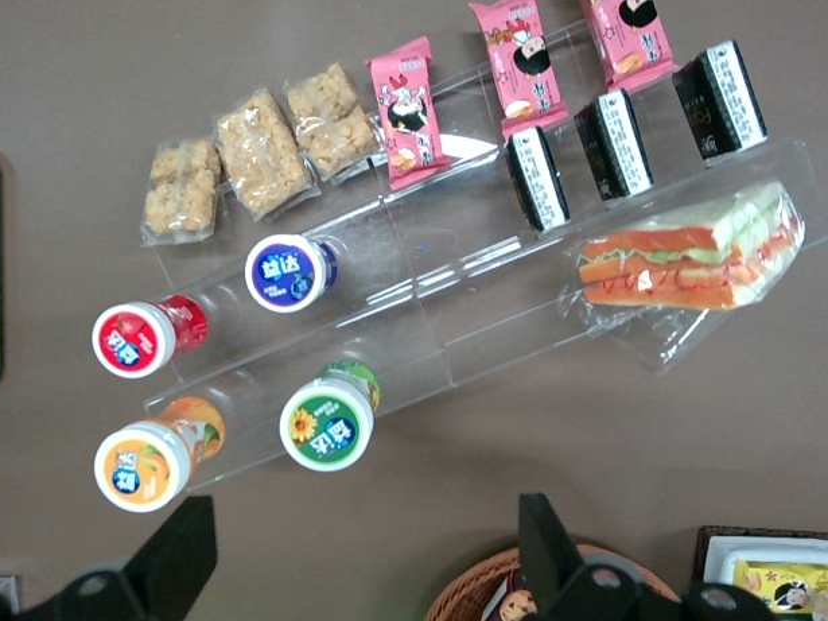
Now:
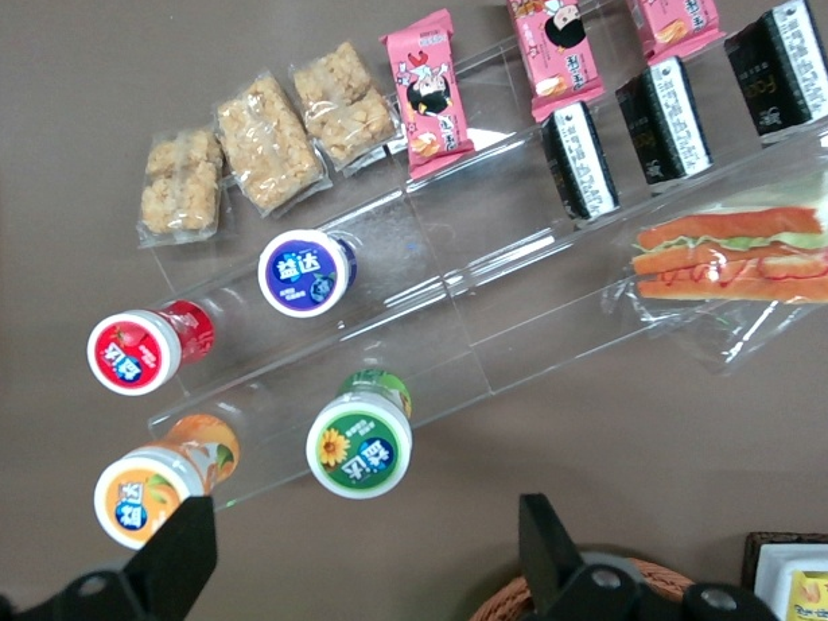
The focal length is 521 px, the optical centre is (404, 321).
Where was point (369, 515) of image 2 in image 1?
[348, 499]
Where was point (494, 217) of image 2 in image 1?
[469, 226]
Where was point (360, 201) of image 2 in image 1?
[344, 208]
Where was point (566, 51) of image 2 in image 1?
[532, 78]
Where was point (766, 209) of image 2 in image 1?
[679, 228]
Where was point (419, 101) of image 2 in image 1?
[398, 120]
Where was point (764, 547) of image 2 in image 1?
[712, 539]
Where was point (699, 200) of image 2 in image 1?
[639, 216]
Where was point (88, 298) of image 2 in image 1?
[93, 291]
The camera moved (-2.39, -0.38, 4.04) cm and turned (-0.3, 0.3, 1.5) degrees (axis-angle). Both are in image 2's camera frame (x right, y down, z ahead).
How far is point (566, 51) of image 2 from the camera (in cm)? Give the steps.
In image 1: (532, 78)
Lens distortion: small
Without the rotation = (532, 78) rotated by (0.3, -0.3, -1.5) degrees = (523, 72)
Shift in x = 523 - 566 = -43 px
Pixels from centre = 523 - 404 = 119 px
Depth = (focal length × move right - pixels from centre × move ahead) / shift = (521 × (-2.39) - 119 × 4.04) / (-43) = (-1245.19 - 480.76) / (-43) = -1725.95 / (-43) = 40.1 cm
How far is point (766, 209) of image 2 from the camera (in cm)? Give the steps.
In image 1: (679, 228)
Lens distortion: small
Without the rotation = (679, 228) rotated by (0.3, -0.3, -1.5) degrees = (673, 218)
Shift in x = 673 - 766 = -93 px
Pixels from centre = 673 - 404 = 269 px
Depth = (focal length × move right - pixels from centre × move ahead) / shift = (521 × (-2.39) - 269 × 4.04) / (-93) = (-1245.19 - 1086.76) / (-93) = -2331.95 / (-93) = 25.1 cm
